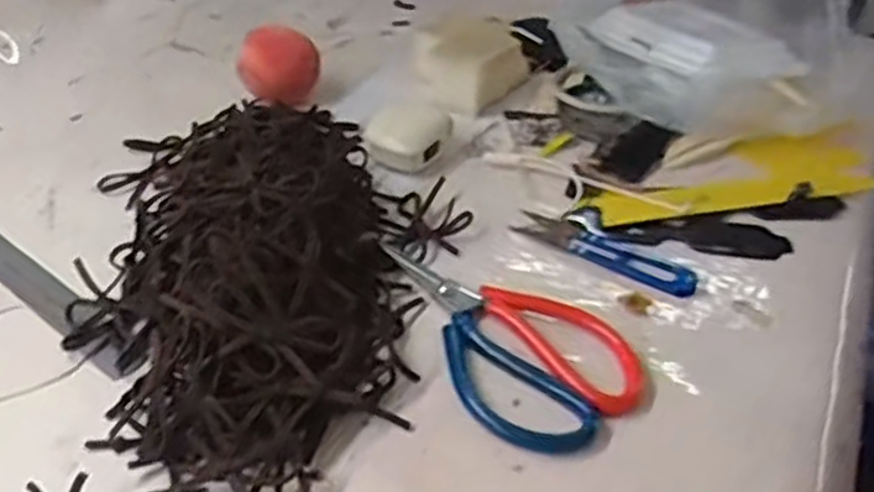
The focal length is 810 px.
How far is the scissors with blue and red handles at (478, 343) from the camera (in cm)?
46.7
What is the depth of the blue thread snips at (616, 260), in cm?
52.0
